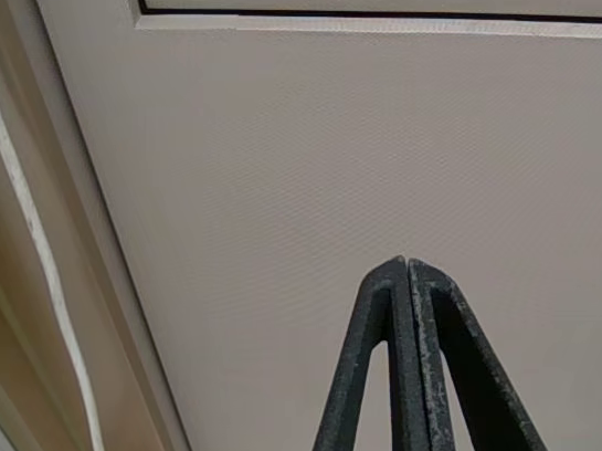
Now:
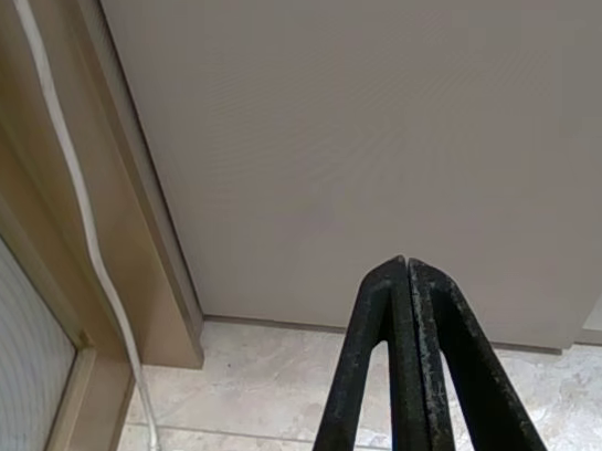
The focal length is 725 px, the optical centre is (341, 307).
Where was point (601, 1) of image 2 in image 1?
[578, 201]
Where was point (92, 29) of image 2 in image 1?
[103, 241]
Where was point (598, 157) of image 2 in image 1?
[591, 336]
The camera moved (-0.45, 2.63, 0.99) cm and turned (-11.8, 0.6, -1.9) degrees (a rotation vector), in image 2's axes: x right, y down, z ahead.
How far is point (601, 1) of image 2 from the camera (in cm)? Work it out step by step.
Same point in image 1: (578, 201)
Lens distortion: small
Without the rotation = (578, 201) rotated by (11.8, -0.6, 1.9) degrees = (588, 51)
Shift in y = 51 - 1 = 50 px
Pixels from centre = 51 - 307 = -256 px
Depth = (focal length * move down - pixels from centre * move ahead) / shift = (725 * 2.63 - (-256) * 0.99) / 50 = (1906.75 - (-253.44)) / 50 = 2160.19 / 50 = 43.2 cm
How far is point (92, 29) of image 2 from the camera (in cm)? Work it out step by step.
Same point in image 1: (103, 241)
Lens distortion: small
Without the rotation = (103, 241) rotated by (11.8, -0.6, 1.9) degrees = (89, 76)
Shift in y = 76 - 29 = 47 px
Pixels from centre = 76 - 307 = -231 px
Depth = (focal length * move down - pixels from centre * move ahead) / shift = (725 * 2.63 - (-231) * 0.99) / 47 = (1906.75 - (-228.69)) / 47 = 2135.44 / 47 = 45.4 cm
